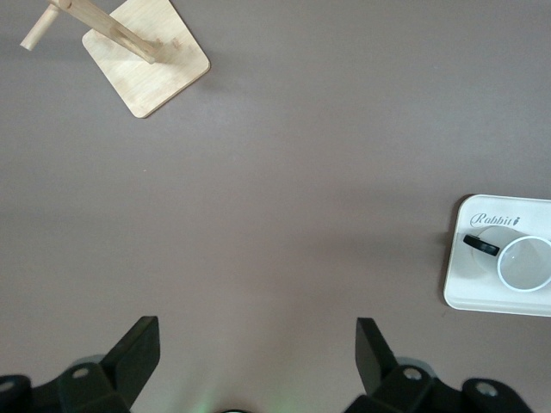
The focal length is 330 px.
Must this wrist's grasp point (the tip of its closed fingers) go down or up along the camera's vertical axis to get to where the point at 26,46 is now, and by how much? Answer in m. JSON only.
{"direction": "up", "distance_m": 0.234}

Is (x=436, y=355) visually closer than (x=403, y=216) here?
No

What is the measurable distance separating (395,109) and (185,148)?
373 mm

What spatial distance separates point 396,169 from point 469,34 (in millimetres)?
246

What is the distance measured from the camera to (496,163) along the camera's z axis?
0.58 m

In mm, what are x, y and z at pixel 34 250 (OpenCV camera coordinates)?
(-471, 78, 638)

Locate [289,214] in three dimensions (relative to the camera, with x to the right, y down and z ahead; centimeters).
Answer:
(2.1, 0.8, 61.2)

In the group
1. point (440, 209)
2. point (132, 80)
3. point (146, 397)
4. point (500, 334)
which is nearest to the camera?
point (132, 80)

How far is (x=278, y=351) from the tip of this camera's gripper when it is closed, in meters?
0.55

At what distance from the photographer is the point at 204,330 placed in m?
0.66

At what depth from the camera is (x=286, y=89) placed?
0.57 meters

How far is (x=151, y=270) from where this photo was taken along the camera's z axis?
0.64 meters

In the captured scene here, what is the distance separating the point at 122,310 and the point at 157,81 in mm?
440

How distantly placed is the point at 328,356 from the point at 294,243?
0.803ft

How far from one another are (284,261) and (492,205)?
1.282 feet

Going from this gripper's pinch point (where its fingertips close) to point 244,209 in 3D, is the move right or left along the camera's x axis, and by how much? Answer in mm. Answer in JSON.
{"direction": "left", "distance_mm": 51}

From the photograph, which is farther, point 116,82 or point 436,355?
point 436,355

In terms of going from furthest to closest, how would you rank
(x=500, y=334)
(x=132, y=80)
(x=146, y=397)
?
(x=146, y=397) → (x=500, y=334) → (x=132, y=80)

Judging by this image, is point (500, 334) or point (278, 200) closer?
point (278, 200)

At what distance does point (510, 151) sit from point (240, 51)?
499 millimetres

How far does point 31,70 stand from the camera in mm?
576

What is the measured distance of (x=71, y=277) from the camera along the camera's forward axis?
25.44 inches

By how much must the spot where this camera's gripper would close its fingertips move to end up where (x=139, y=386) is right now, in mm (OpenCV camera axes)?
(-45, 8, -32)

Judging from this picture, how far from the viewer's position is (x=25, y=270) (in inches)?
25.44

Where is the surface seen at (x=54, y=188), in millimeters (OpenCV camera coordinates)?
(-415, -41, 614)

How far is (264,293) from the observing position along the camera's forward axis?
25.28 inches

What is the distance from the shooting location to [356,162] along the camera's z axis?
59.1cm
